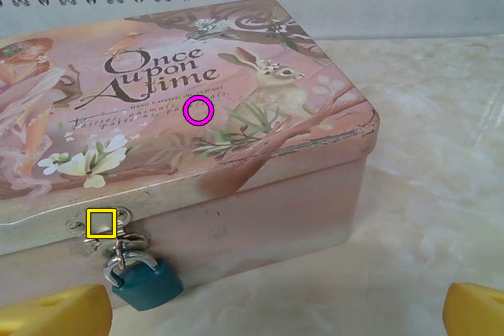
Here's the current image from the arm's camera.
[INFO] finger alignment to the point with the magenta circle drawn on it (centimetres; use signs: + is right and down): -3.6, -3.0
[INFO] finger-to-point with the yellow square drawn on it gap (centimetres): 7.9
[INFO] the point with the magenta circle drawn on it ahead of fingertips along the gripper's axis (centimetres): 8.7
